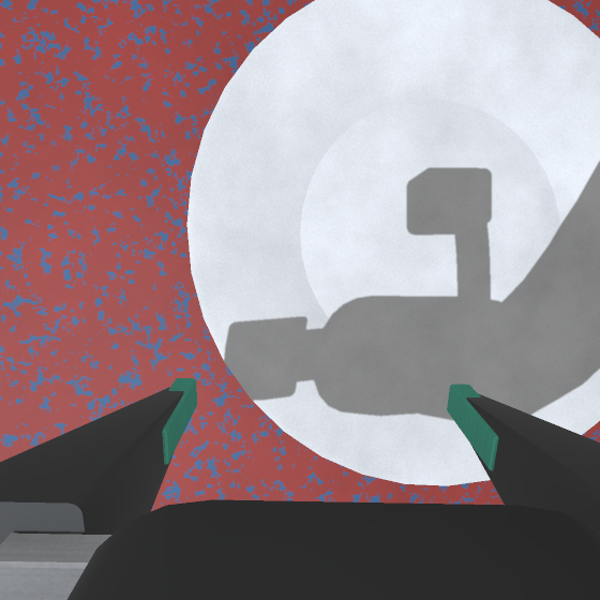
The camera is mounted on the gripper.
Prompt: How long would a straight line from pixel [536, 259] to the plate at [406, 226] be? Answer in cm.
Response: 6.9

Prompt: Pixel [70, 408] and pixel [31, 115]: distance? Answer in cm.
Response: 13.3

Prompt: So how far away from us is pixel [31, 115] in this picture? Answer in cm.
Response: 17.5

